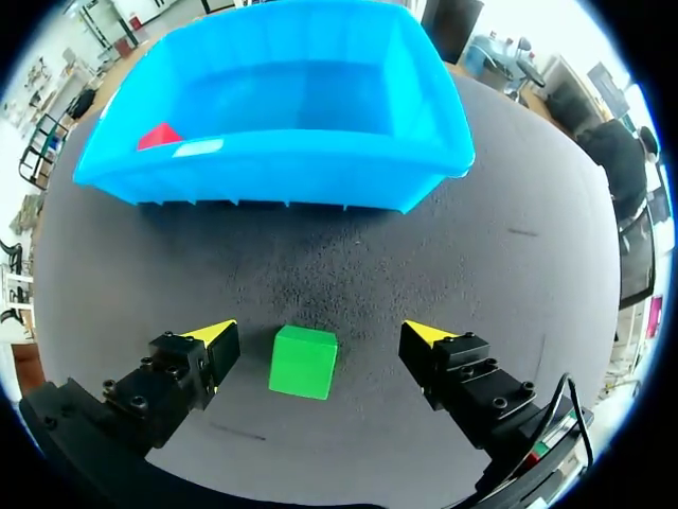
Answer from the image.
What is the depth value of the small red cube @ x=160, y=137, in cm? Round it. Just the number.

11

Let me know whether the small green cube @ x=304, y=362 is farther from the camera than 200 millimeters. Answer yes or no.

No.

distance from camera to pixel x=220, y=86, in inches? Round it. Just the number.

6

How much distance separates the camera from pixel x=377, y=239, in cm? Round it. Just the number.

13

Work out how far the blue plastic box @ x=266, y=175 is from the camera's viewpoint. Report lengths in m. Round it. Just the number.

0.10

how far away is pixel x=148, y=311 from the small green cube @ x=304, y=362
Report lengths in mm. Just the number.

129

